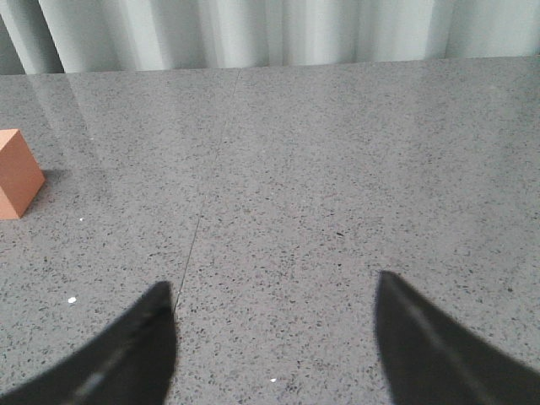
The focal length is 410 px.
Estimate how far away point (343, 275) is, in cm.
31.4
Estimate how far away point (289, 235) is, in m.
0.349
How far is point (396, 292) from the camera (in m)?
0.099
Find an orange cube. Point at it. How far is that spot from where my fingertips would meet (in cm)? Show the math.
Where the fingertips would meet: pixel (278, 306), depth ~ 11.7 cm
Orange cube: pixel (21, 176), depth ~ 39.3 cm
Ahead = object depth - fingertip depth = 39.3 - 11.7 = 27.6 cm
Right of the fingertips ~ -23.3 cm
Down from the fingertips ~ -4.7 cm
Straight-line distance = sqrt(ahead**2 + right**2 + down**2) = sqrt(27.6**2 + (-23.3)**2 + (-4.7)**2) = 36.4 cm
